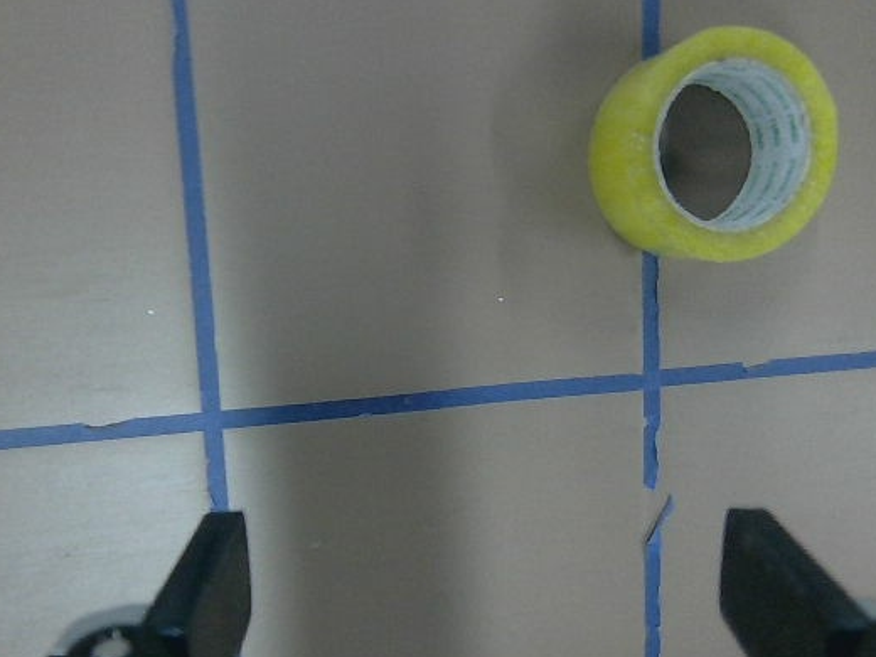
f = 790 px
Q: gripper pushed 0.6 metres where it points... still short of the tape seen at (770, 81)? Return a boolean.
A: false
Q: How should I move — left/right, up/down — so the gripper aims at the tape (m)? Answer in a sentence.
A: Shift it 0.148 metres right and 0.115 metres up.
